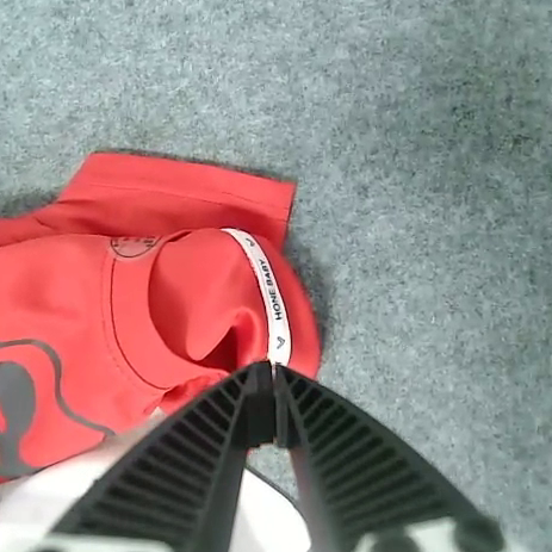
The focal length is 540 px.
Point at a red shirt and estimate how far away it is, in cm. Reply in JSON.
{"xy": [59, 305], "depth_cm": 21.8}
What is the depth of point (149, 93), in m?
0.263
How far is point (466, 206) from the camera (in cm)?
24.5
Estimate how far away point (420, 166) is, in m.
0.247
